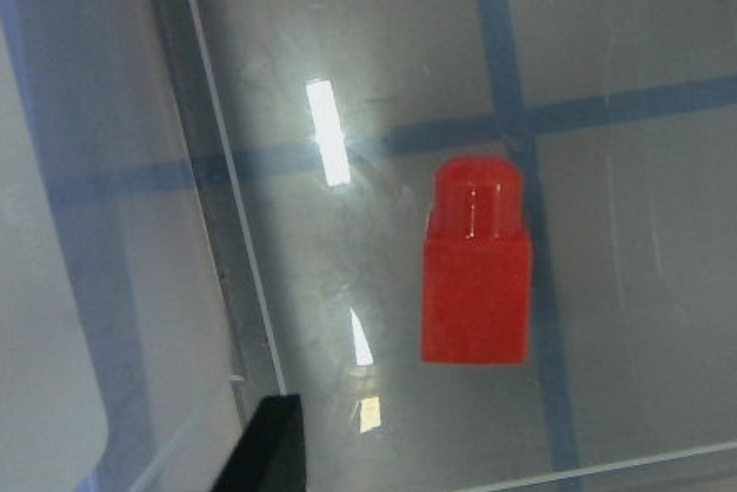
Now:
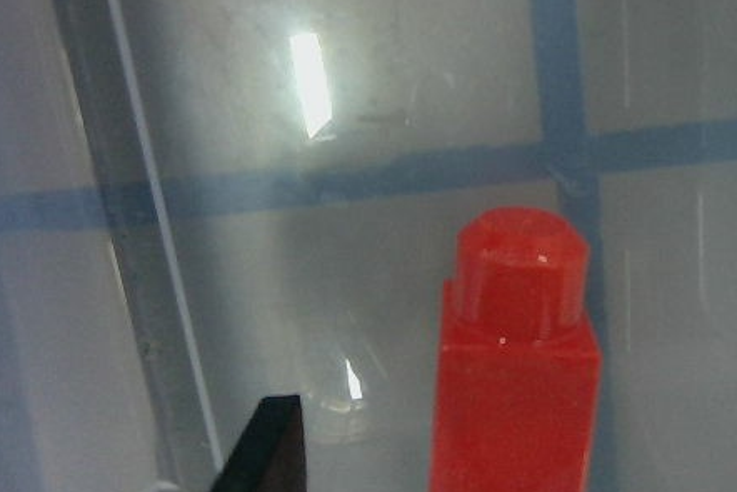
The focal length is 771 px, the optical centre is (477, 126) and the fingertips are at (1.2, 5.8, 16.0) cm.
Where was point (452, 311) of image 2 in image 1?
[433, 222]
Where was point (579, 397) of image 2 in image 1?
[517, 272]
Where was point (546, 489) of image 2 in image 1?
[498, 339]
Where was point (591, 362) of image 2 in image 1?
[524, 247]
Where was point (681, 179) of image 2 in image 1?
[596, 136]
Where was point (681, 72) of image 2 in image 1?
[591, 60]
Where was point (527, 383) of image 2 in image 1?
[483, 263]
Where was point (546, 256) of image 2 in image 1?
[494, 181]
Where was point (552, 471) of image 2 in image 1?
[502, 325]
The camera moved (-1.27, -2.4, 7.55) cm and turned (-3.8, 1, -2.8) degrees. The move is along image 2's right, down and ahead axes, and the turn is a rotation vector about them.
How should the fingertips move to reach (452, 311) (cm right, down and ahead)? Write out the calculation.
Same point in image 1: (433, 222)
Lens distortion: small
With the camera's turn undone = (433, 222) rotated by (3.8, -1, 2.8) degrees = (416, 168)
Disparity in y = 168 − 311 = -143 px
Pixels from centre = 168 − 126 = 42 px
Depth = (focal length × move down − pixels from centre × move ahead) / disparity = (771 × (-2.4) − 42 × 7.55) / (-143) = (-1850.4 − 317.1) / (-143) = -2167.5 / (-143) = 15.2 cm
Right of the camera = (x − centre x) × depth / focal length = (452 − 477) × 15.2 / 771 = -0.5 cm
Down from the camera = (y − centre y) × depth / focal length = (311 − 126) × 15.2 / 771 = 3.6 cm
Offset = (right, down, depth) − fingertips = (-0.5, 3.6, 15.2) − (1.2, 5.8, 16.0) = (-1.7, -2.2, -0.8) cm
Between the fingers? no
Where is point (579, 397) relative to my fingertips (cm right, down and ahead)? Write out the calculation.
Same point in image 1: (517, 272)
Lens distortion: small
With the camera's turn undone = (517, 272) rotated by (3.8, -1, 2.8) degrees = (497, 221)
Disparity in y = 221 − 397 = -176 px
Pixels from centre = 221 − 126 = 95 px
Depth = (focal length × move down − pixels from centre × move ahead) / disparity = (771 × (-2.4) − 95 × 7.55) / (-176) = (-1850.4 − 717.25) / (-176) = -2567.65 / (-176) = 14.6 cm
Right of the camera = (x − centre x) × depth / focal length = (579 − 477) × 14.6 / 771 = 1.9 cm
Down from the camera = (y − centre y) × depth / focal length = (397 − 126) × 14.6 / 771 = 5.1 cm
Offset = (right, down, depth) − fingertips = (1.9, 5.1, 14.6) − (1.2, 5.8, 16.0) = (0.7, -0.7, -1.4) cm
Between the fingers? yes
